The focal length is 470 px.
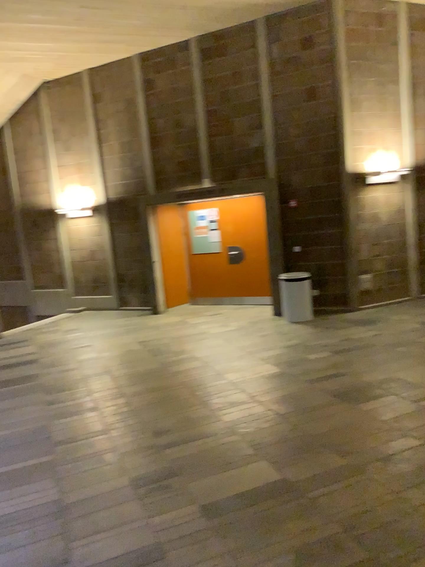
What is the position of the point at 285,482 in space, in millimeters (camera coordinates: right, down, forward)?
(465, 1292, 2955)

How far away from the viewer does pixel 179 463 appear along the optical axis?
3324 millimetres

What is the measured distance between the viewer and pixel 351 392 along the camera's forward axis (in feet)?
14.0

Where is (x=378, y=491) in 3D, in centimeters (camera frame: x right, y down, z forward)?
(98, 126, 277)

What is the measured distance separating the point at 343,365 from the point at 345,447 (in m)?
1.72

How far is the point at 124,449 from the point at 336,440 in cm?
160

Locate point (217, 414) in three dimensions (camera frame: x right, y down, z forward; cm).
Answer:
(5, 119, 409)

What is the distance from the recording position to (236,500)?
2.83 metres

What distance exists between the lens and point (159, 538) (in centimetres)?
258

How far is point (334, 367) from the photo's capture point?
4.92 metres

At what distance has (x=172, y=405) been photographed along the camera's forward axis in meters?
4.39

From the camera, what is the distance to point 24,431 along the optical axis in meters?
4.07

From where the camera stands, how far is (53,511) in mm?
2896

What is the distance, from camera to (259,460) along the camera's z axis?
10.7ft
